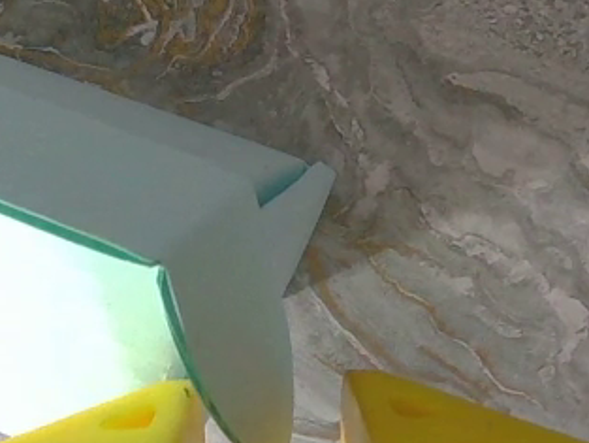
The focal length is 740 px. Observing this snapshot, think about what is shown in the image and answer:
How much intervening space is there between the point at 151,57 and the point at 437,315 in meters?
0.11

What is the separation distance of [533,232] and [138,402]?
140 millimetres

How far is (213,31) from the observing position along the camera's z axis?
8.00 inches

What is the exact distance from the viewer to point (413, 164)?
0.658 ft

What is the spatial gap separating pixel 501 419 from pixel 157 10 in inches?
6.30

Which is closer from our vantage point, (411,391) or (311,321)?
(411,391)

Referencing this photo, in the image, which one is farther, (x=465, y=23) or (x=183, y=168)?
(x=465, y=23)

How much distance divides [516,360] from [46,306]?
0.14 m

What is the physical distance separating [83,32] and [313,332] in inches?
4.26

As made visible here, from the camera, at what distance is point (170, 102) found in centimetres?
20.7

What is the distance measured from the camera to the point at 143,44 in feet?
0.68

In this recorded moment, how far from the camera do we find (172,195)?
0.09 metres

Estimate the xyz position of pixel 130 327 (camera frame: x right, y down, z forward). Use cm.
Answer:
(-2.0, 1.3, 9.0)

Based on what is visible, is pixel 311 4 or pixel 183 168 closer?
pixel 183 168

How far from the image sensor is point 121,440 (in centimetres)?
7.6

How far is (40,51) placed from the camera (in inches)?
8.29

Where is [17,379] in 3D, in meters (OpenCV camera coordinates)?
(-0.039, 0.022, 0.104)

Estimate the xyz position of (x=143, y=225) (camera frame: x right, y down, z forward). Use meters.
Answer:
(-0.018, 0.000, 0.087)

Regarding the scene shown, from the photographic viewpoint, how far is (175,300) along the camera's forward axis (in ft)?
0.28

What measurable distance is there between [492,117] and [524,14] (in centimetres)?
2.9

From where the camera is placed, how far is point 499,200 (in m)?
0.20
